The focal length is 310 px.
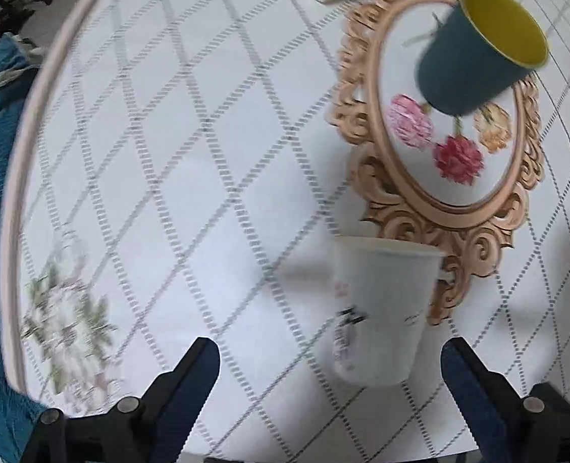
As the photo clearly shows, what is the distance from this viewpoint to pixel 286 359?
228 mm

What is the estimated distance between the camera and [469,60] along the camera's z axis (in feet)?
0.515

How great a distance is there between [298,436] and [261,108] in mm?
276

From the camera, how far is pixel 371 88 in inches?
9.20

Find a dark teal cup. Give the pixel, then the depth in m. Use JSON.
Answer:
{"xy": [478, 48], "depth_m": 0.142}

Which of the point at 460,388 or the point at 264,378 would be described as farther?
the point at 264,378

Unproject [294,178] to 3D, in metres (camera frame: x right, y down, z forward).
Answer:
(0.007, -0.040, 0.234)

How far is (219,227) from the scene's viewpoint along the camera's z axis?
234mm

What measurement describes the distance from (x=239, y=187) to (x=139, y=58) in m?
0.175

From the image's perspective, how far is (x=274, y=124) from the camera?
23.6 cm

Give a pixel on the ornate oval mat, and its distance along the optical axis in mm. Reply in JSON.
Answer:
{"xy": [453, 194], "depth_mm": 228}

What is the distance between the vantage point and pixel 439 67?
0.620ft

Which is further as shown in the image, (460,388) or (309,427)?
(309,427)

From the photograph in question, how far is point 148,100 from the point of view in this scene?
0.242 metres

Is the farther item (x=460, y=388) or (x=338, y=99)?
(x=338, y=99)

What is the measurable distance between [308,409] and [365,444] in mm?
66

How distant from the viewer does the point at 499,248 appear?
0.224 metres

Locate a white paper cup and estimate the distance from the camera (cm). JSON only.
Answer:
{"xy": [380, 310], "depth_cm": 16.4}

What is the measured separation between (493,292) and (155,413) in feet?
0.877

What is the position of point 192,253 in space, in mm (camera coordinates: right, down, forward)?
(-73, 16, 234)
